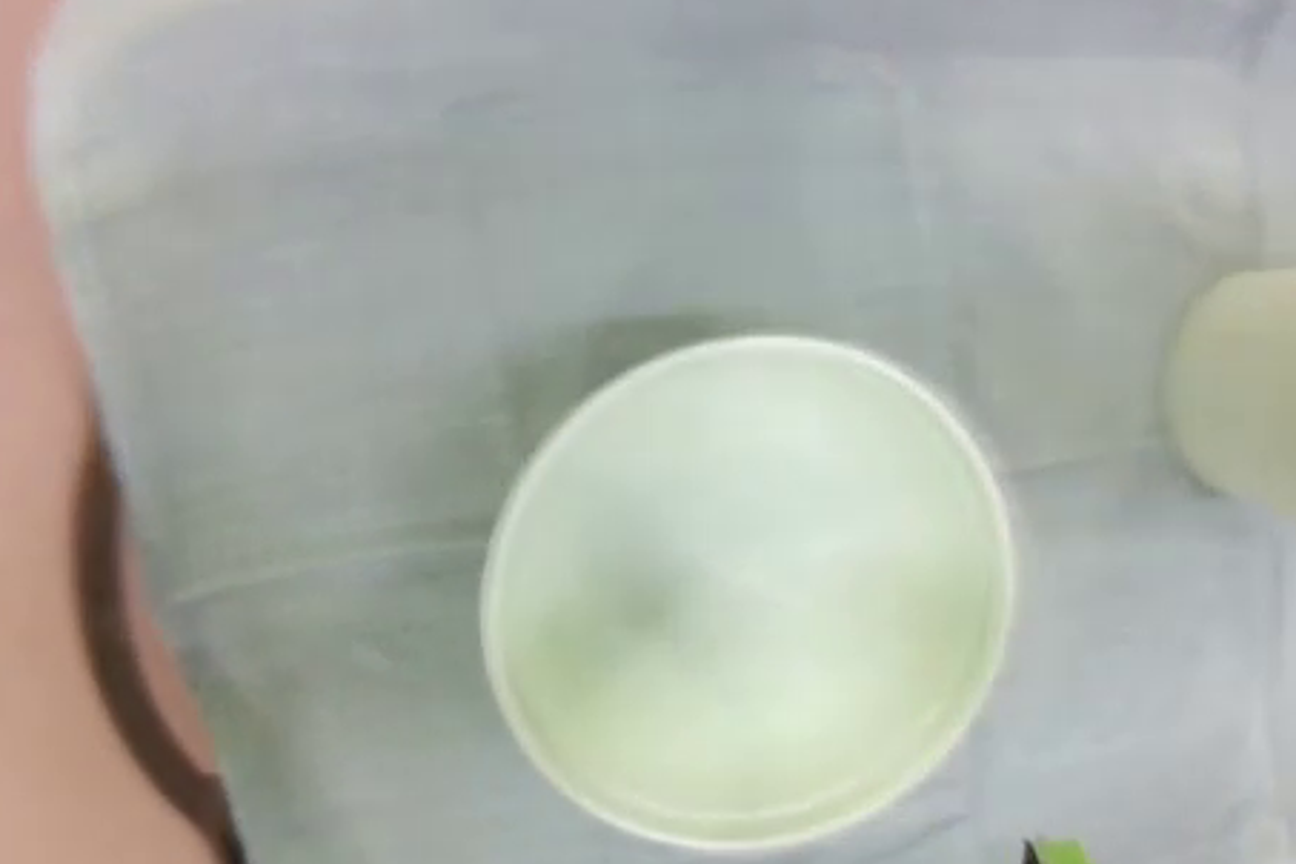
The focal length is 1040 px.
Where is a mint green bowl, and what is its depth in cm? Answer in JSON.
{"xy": [750, 567], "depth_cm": 25.7}
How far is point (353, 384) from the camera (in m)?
0.250
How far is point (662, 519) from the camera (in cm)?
25.0
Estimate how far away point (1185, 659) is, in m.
0.324
